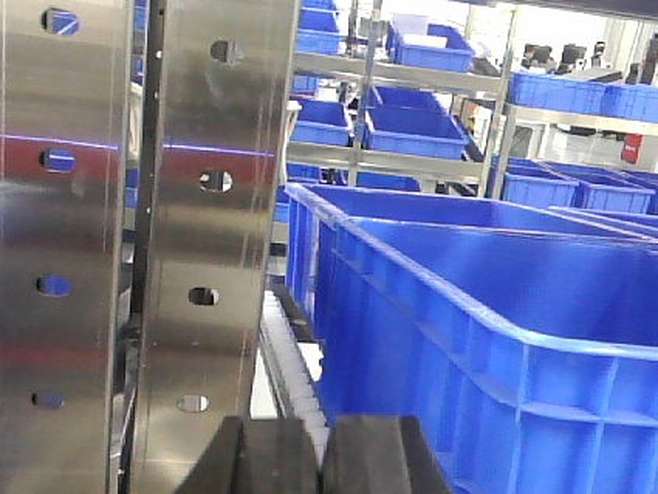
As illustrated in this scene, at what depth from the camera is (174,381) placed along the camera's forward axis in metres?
0.302

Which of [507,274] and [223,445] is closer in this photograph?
[223,445]

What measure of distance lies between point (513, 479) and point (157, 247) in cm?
16.6

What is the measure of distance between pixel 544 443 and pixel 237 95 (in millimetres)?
177

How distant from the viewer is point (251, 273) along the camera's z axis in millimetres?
292

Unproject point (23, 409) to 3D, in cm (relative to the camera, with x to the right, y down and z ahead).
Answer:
(-11.6, 6.2, 28.8)

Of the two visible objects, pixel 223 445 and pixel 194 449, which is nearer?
pixel 223 445

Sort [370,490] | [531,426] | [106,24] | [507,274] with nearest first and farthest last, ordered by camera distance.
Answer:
[370,490], [106,24], [531,426], [507,274]

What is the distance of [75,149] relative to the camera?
0.260m

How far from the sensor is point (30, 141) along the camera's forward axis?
257 mm

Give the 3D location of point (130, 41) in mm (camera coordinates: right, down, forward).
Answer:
(-66, -69, 253)

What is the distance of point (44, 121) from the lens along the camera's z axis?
0.839 ft

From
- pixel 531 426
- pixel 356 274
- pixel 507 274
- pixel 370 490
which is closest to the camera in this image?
pixel 370 490

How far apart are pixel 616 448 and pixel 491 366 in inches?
2.20

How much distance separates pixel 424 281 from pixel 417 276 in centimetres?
1.6

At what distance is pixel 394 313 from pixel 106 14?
0.259 meters

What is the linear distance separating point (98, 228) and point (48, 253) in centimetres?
2.0

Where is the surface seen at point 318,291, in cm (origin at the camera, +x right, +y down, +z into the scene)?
(-1.0, 4.2, 70.4)

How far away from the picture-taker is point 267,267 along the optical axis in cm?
29.6

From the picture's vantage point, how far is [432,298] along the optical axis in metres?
0.378

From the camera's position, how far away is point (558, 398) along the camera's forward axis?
0.294 m

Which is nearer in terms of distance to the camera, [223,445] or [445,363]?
[223,445]

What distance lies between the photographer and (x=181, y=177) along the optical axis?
0.905 feet
